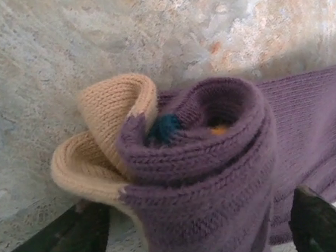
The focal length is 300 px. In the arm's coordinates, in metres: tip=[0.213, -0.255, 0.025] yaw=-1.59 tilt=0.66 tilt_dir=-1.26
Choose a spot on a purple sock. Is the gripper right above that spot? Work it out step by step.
Purple sock: at (212, 167)
Spot straight below the gripper: (200, 203)
Offset right in the picture ≈ -0.006 m (measured in the arm's xy plane; from this camera angle, the point appears right of the landing spot)
Offset up in the picture ≈ 0.022 m
Picture right, in the arm's axes = (cos(yaw), sin(yaw)) = (cos(-1.59), sin(-1.59)) = (-0.019, -1.000)
Picture up, in the arm's axes = (-sin(yaw), cos(yaw)) = (1.000, -0.019)
Move = offset right * picture right + offset up * picture up = -0.006 * (-0.019, -1.000) + 0.022 * (1.000, -0.019) = (0.022, 0.006) m
New position = tip + move = (0.213, -0.255) + (0.022, 0.006) = (0.235, -0.249) m
Length of the move = sqrt(0.022^2 + 0.006^2) = 0.023 m
Lined up (within 0.02 m)? 0.023 >= 0.02, so no
